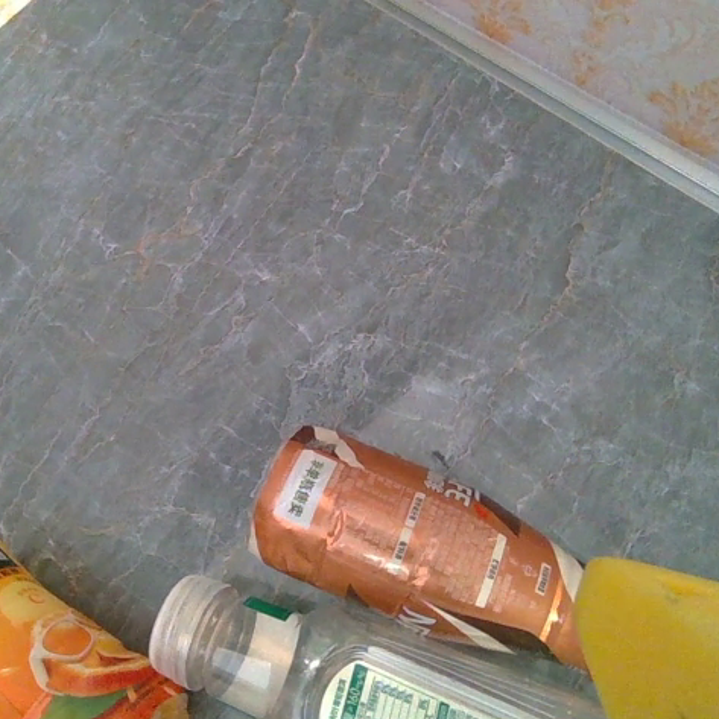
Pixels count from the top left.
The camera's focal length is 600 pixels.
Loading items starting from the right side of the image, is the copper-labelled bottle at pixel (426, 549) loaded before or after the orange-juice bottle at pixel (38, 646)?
Before
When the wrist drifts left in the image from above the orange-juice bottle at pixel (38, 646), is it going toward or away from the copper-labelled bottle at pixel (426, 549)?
Away from
